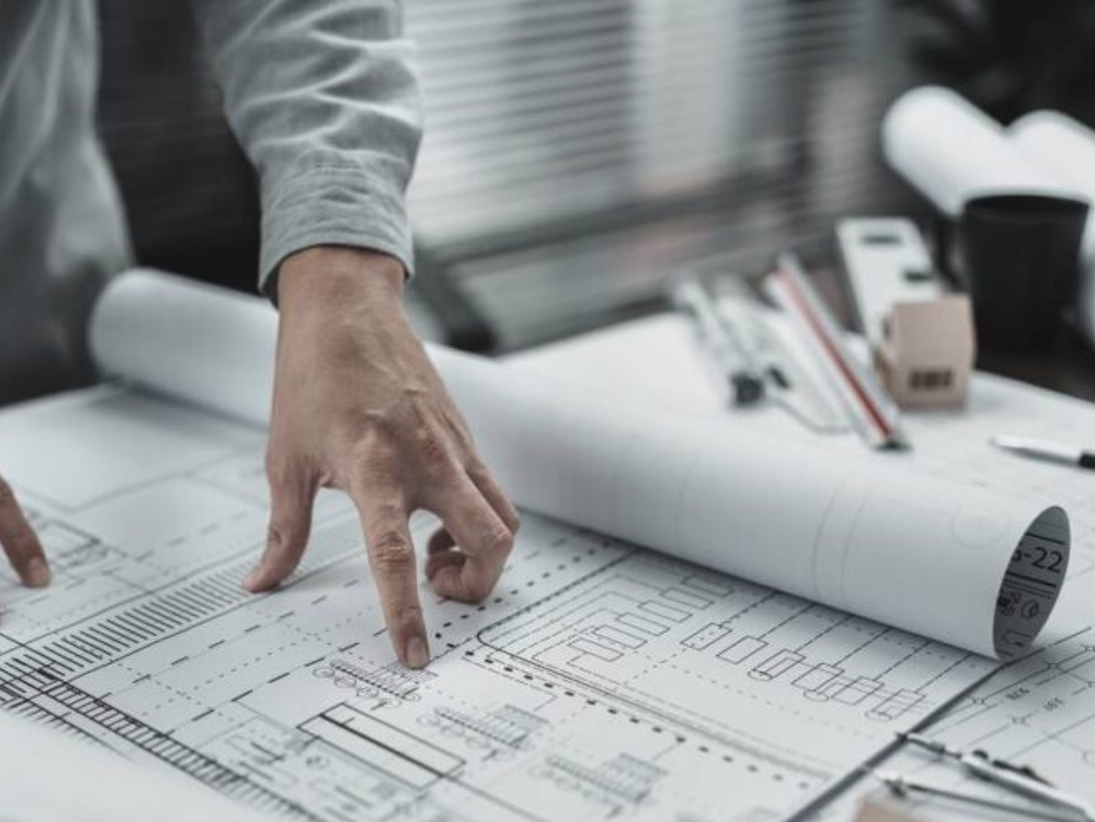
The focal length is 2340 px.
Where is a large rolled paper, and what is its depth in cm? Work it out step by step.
Location: (658, 477)
Opposite edges: (96, 313), (1057, 595)
Apparent size = √((1057 − 96)² + (595 − 313)²) = 1002 px
True size ≈ 47.1 cm
Distance from the camera = focal length × true size ÷ apparent size = 2340 × 47.1 ÷ 1002 = 110.0 cm
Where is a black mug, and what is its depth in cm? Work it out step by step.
Location: (1018, 265)
Opposite edges: (1007, 347), (1030, 195)
Apparent size = √((1030 − 1007)² + (347 − 195)²) = 154 px
True size ≈ 9.2 cm
Distance from the camera = focal length × true size ÷ apparent size = 2340 × 9.2 ÷ 154 = 139.8 cm
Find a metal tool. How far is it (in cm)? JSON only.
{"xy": [1038, 799], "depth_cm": 92.5}
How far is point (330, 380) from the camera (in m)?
1.12
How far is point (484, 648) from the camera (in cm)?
104.4
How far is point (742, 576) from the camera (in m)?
1.10
